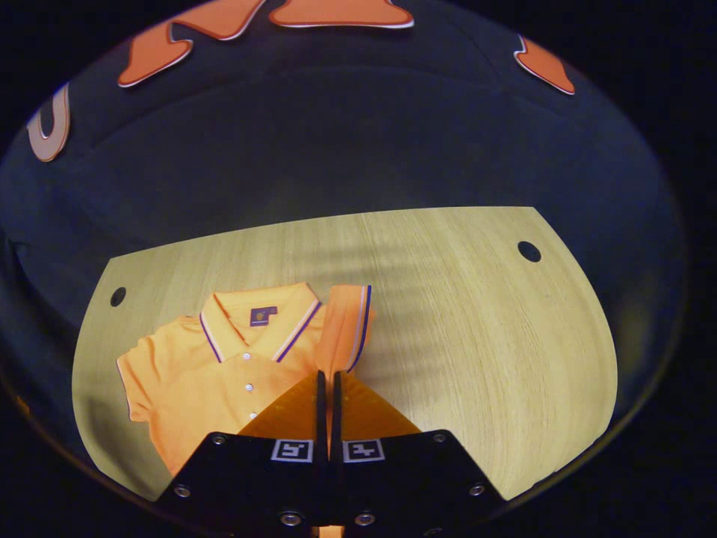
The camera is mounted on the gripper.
Prompt: Range to the spot at column 379, row 245? [inches] Leave out the unit.
Response: 14.7

Prompt: Range to the bench at column 458, row 314? [inches] Leave out the unit.
Response: 11.3

Prompt: Range to the spot at column 240, row 311? [inches] Leave out the unit.
Response: 11.9

Prompt: Range to the spot at column 240, row 394? [inches] Leave out the unit.
Response: 8.6

Prompt: Range to the spot at column 157, row 157? [inches] Leave out the unit.
Response: 8.7

Prompt: Range to the spot at column 418, row 265? [inches] Leave out the unit.
Response: 13.5

